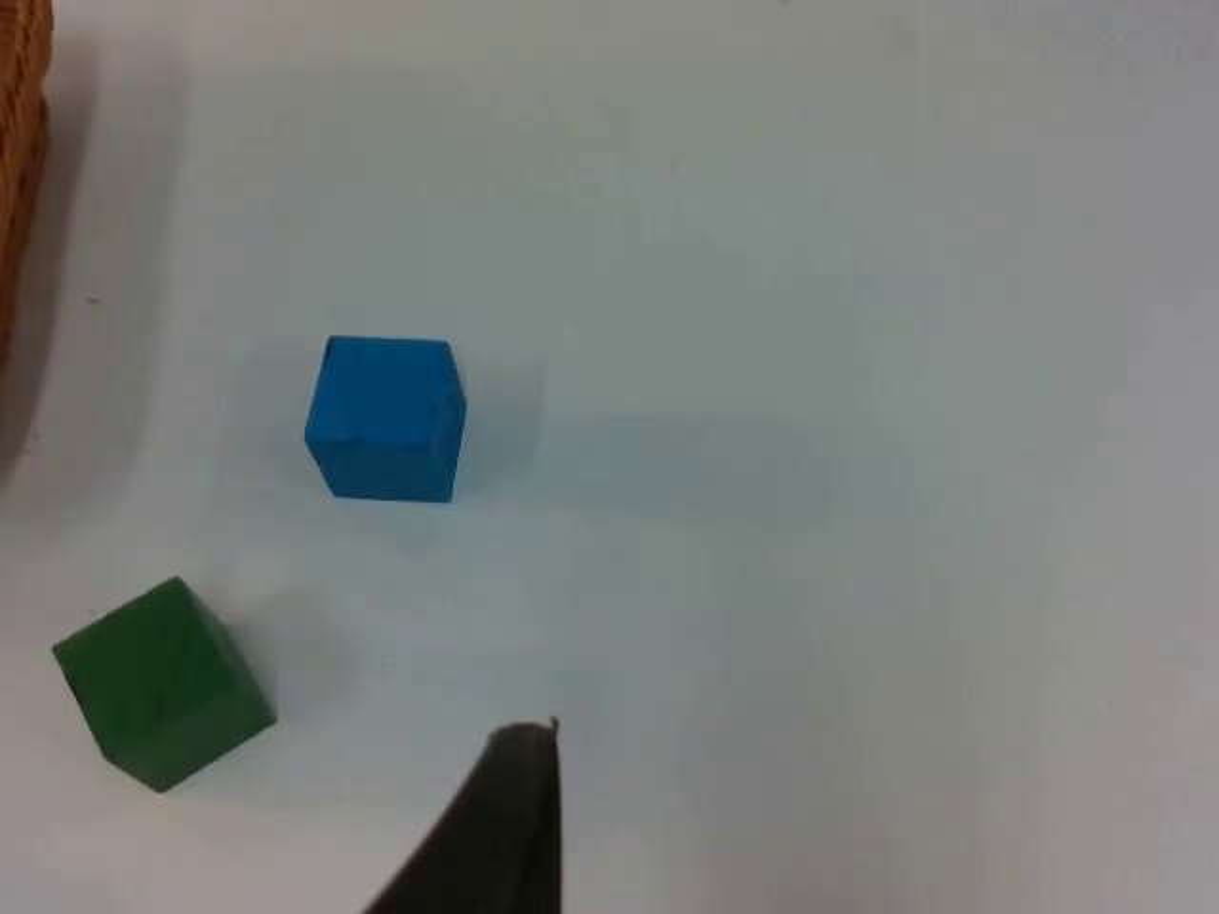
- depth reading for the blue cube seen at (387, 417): 44.6 centimetres
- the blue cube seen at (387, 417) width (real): 6.6 centimetres
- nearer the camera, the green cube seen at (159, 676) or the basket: the green cube
